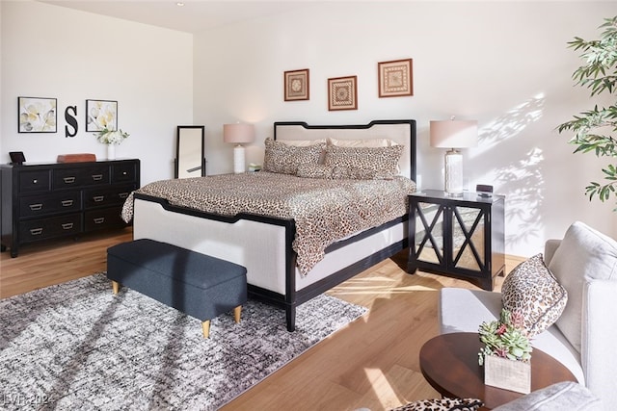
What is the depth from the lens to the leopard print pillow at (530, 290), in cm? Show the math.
Opposite edges: (513, 268), (551, 325)
Actual size across the view: about 27.7 cm
Size in the image = sqrt((551 - 513)^2 + (325 - 268)^2) = 69 px
Focal length: about 420 px
Depth = focal length * actual size / size in the image = 420 * 27.7 / 69 = 168.6 cm
